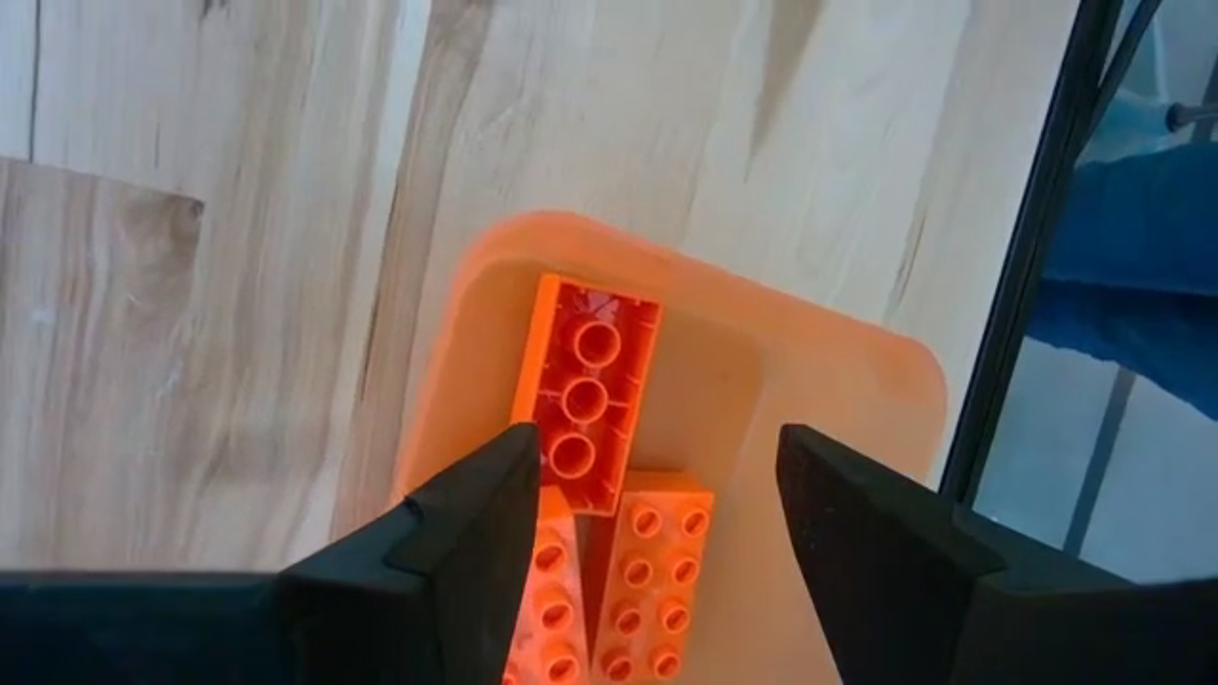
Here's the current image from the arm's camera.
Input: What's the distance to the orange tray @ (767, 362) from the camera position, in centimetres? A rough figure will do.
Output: roughly 22 centimetres
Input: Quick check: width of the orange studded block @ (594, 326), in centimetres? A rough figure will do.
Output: roughly 3 centimetres
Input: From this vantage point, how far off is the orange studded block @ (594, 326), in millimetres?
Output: roughly 169 millimetres
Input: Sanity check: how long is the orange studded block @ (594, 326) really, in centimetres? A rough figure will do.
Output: roughly 5 centimetres
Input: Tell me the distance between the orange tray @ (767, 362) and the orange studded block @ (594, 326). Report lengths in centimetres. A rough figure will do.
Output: roughly 8 centimetres
